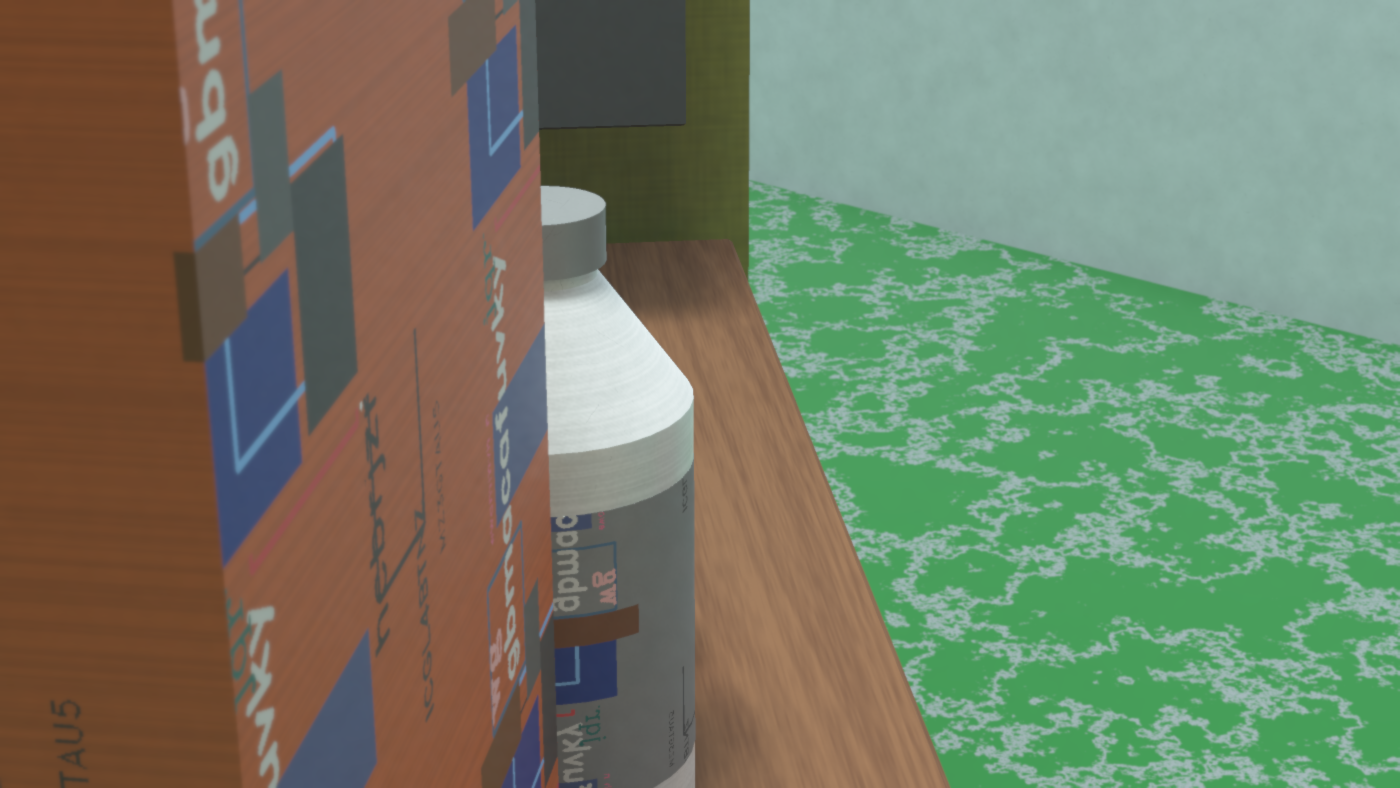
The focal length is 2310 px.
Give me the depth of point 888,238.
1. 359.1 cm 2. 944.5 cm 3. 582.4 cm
1. 359.1 cm
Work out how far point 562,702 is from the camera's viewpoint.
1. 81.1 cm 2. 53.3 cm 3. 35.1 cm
2. 53.3 cm
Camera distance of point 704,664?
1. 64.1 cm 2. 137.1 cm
1. 64.1 cm
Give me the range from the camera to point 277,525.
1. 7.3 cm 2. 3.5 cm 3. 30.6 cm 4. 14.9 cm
3. 30.6 cm
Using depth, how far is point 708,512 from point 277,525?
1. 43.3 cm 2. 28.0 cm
1. 43.3 cm
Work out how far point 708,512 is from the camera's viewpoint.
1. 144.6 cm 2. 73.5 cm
2. 73.5 cm
